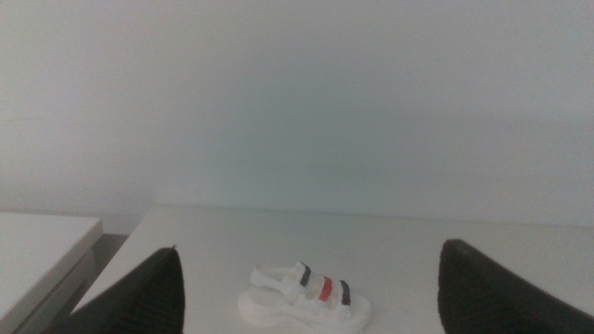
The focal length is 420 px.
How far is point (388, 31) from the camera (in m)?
0.583
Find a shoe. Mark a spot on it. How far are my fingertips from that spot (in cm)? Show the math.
Where the fingertips would meet: at (314, 270), depth ≈ 11.9 cm
Shoe: at (305, 297), depth ≈ 40.6 cm
Ahead = object depth − fingertip depth = 40.6 − 11.9 = 28.7 cm
Right of the fingertips ≈ 0.0 cm
Down from the fingertips ≈ 9.5 cm
Straight-line distance = √(ahead² + right² + down²) = √(28.7² + 0.0² + 9.5²) = 30.2 cm
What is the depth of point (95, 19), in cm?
58.1
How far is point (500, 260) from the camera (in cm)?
56.8
